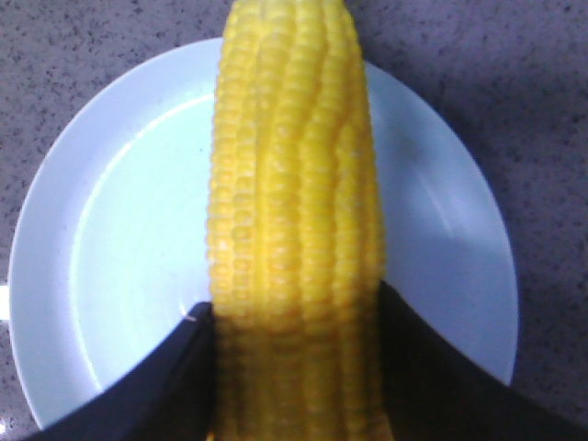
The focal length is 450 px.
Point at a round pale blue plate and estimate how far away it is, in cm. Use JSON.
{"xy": [120, 239], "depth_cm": 18.8}
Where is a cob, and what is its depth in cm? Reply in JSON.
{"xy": [294, 230], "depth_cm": 10.3}
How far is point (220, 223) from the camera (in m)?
0.11
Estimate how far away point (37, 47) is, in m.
0.21
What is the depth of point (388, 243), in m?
0.16
